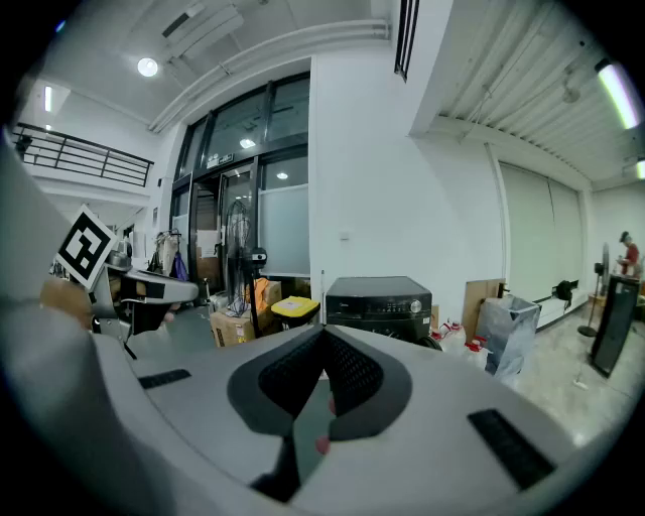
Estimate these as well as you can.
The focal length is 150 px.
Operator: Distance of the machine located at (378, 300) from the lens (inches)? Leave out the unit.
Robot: 30.0
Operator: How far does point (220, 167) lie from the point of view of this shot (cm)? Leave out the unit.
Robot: 212.2
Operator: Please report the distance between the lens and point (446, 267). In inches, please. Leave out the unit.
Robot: 53.1
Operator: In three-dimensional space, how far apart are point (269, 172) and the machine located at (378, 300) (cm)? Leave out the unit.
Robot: 231.8
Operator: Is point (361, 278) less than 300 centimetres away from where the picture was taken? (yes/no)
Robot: yes
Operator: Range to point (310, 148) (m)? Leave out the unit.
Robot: 1.576
